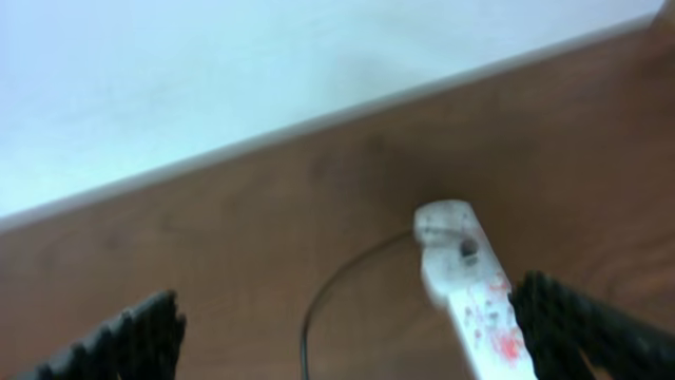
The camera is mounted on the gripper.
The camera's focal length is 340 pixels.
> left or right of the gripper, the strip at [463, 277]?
right
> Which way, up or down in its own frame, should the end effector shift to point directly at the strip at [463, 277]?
down
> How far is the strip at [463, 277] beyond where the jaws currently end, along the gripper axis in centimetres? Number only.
19.5
